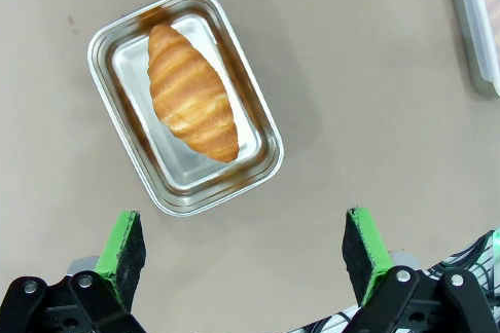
The length of the golden croissant @ (188, 94) is about 12.5 cm.
From the image, the width of the golden croissant @ (188, 94) is estimated at 6.6 cm.
Relative to the camera, the golden croissant @ (188, 94) sits at a depth of 32.8 cm.
